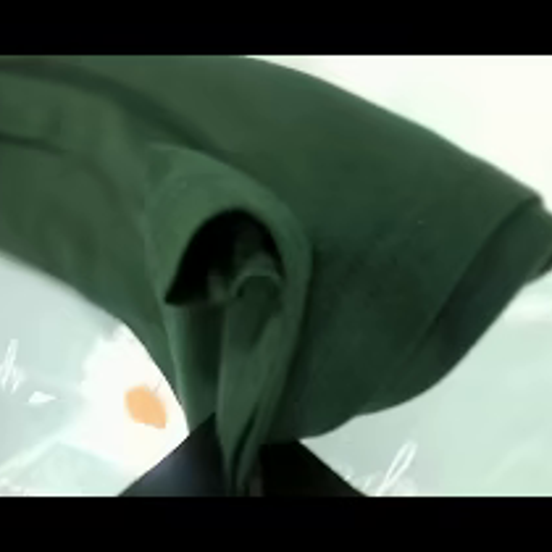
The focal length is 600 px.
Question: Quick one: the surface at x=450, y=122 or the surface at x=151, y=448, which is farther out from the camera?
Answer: The surface at x=151, y=448

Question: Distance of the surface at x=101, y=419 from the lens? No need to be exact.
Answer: About 18 inches

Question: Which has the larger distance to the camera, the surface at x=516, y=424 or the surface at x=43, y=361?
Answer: The surface at x=43, y=361

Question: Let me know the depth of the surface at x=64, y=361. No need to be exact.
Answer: About 18 inches

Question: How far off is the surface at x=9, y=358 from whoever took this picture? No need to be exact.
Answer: About 19 inches

